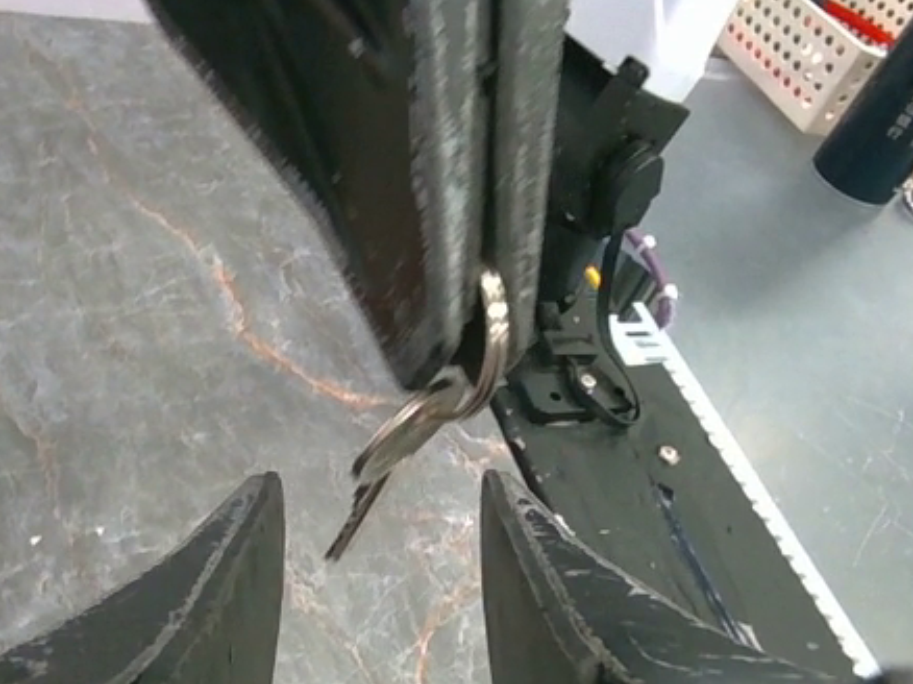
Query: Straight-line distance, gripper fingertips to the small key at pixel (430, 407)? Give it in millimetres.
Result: ~41 millimetres
